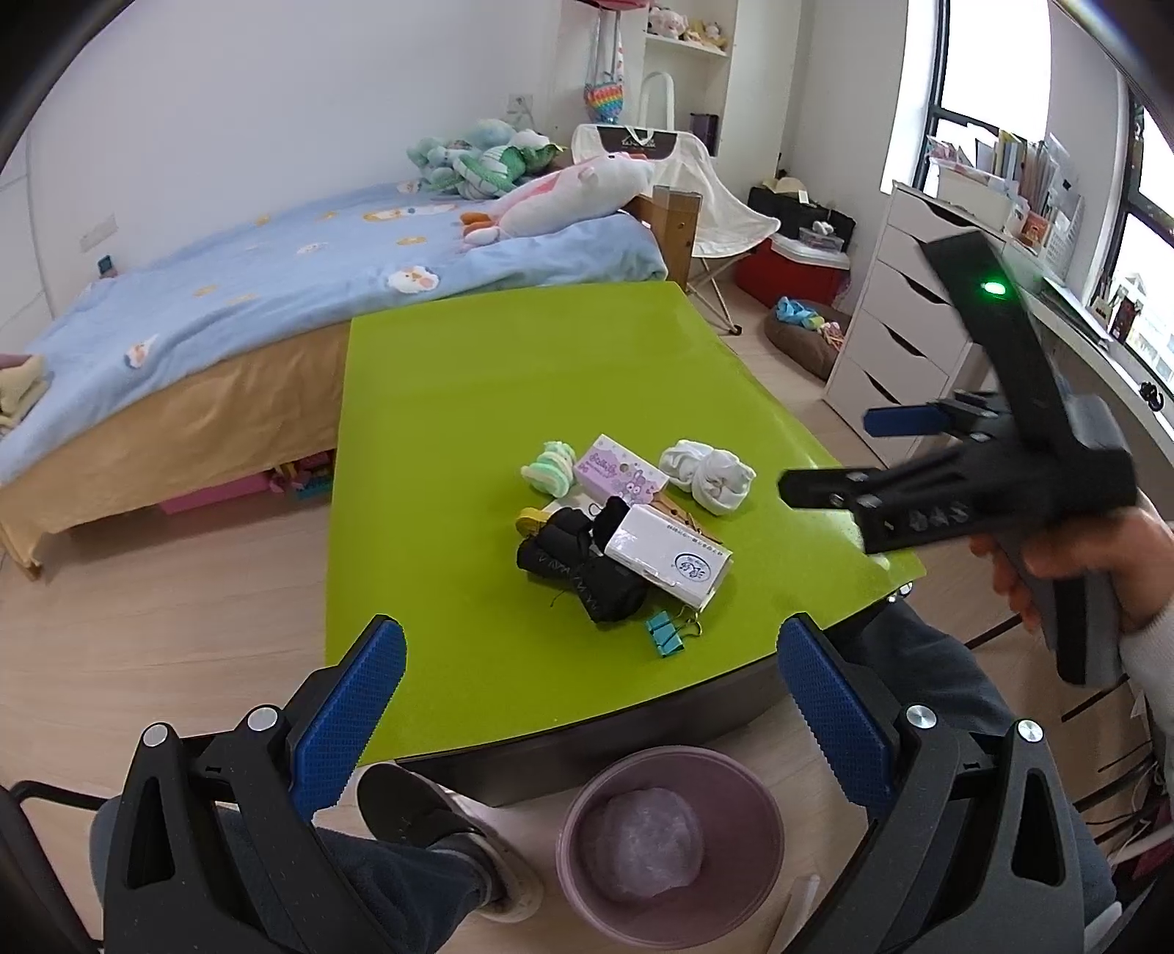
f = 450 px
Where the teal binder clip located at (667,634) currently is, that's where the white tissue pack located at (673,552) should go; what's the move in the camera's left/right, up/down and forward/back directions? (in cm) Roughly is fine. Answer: 0 centimeters left, 5 centimeters down, 1 centimeter forward
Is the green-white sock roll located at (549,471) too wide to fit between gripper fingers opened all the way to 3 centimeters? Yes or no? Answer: yes
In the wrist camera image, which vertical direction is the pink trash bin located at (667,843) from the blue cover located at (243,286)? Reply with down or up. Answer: down
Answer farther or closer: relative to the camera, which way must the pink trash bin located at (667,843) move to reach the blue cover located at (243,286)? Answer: farther
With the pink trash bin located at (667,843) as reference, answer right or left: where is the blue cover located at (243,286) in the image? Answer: left
